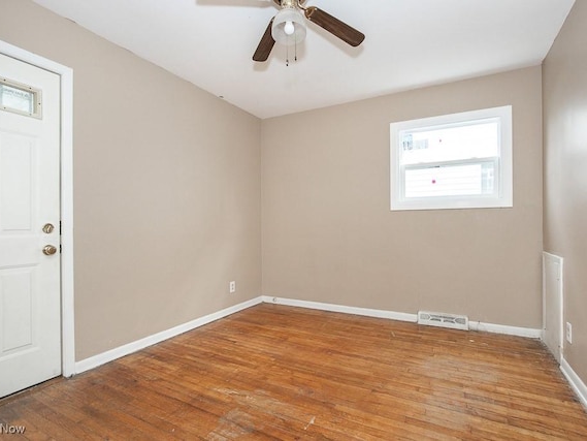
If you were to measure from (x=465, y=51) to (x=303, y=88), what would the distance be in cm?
157

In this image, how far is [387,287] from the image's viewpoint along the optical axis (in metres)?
3.43

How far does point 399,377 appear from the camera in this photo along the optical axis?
6.96 feet

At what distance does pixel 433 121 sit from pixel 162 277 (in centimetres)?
324

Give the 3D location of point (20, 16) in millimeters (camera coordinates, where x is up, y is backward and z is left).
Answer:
(1325, -1952, 1771)

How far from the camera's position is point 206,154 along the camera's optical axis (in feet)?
11.0

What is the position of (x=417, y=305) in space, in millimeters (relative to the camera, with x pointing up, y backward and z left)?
(-941, -3274, -1381)

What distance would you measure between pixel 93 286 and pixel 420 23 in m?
3.20

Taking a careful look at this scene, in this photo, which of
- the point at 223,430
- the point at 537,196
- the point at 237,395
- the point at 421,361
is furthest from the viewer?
the point at 537,196

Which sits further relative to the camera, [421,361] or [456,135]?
[456,135]

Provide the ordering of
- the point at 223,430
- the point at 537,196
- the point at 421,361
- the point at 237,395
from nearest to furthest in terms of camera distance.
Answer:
the point at 223,430 → the point at 237,395 → the point at 421,361 → the point at 537,196

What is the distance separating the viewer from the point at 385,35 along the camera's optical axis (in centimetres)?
235

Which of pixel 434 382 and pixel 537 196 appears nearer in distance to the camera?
pixel 434 382

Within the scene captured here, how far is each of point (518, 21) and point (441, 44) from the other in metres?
0.52

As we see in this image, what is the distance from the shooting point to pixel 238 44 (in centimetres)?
248

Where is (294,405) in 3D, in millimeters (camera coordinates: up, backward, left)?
(-1134, -1819, -8)

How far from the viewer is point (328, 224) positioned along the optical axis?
3.81 metres

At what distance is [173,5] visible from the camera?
2041 mm

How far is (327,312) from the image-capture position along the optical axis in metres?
3.72

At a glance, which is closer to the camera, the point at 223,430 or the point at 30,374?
the point at 223,430

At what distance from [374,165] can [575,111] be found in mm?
1811

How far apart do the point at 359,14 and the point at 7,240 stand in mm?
2818

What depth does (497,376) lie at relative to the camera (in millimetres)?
2112
